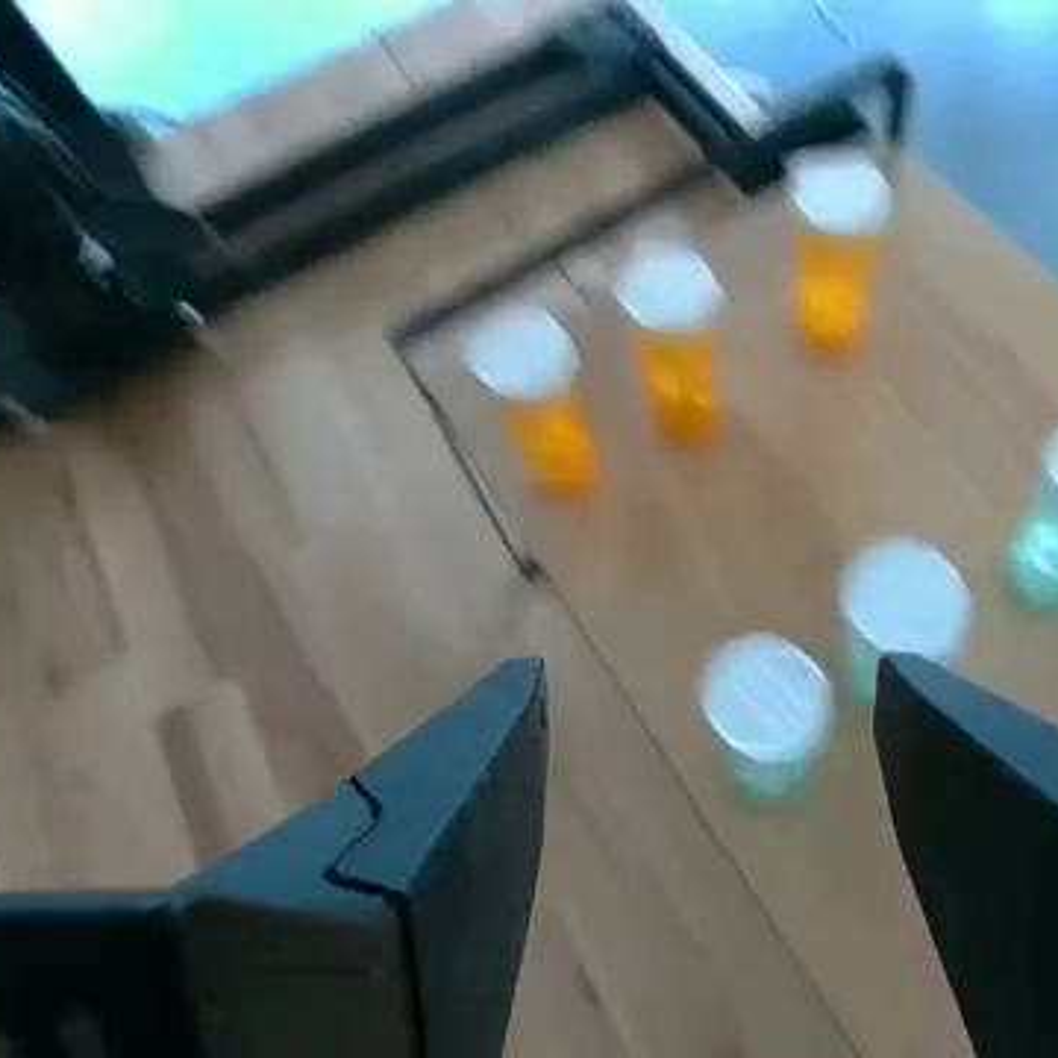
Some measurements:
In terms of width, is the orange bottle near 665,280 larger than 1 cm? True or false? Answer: True
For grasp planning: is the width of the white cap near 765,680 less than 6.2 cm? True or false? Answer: True
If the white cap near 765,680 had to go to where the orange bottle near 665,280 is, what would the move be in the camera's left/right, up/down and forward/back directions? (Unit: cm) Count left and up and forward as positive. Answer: [+2, +10, +5]
